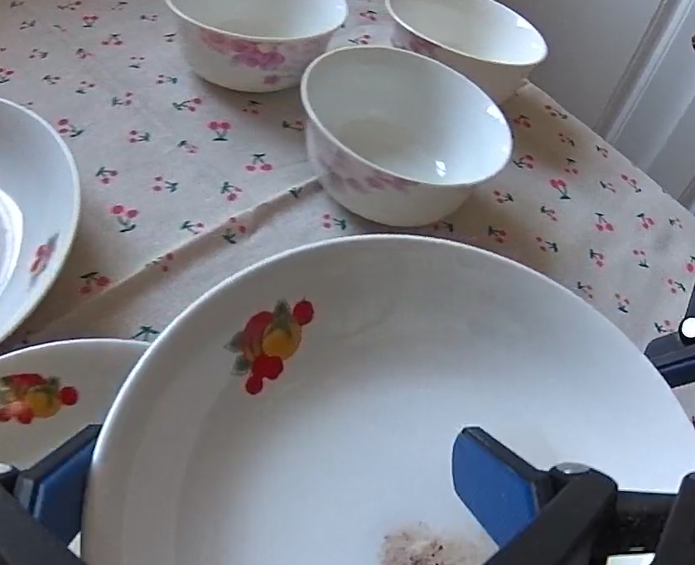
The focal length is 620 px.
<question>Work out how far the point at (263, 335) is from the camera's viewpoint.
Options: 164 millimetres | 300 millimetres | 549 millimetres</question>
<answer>164 millimetres</answer>
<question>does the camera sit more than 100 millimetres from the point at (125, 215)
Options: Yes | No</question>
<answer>Yes</answer>
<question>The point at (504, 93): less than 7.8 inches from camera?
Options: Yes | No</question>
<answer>No</answer>
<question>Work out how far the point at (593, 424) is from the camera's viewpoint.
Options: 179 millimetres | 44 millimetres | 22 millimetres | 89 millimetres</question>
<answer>179 millimetres</answer>
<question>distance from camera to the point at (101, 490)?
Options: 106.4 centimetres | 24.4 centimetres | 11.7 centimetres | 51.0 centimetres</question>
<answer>11.7 centimetres</answer>
